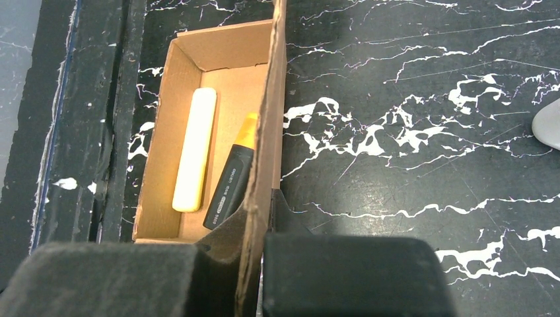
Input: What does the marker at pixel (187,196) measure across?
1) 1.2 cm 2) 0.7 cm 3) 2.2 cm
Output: 3) 2.2 cm
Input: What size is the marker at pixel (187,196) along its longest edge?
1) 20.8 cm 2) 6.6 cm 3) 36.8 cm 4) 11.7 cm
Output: 4) 11.7 cm
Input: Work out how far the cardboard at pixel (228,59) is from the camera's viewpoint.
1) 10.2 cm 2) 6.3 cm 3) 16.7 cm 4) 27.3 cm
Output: 4) 27.3 cm
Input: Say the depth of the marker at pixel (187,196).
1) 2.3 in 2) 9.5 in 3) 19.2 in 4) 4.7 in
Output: 2) 9.5 in
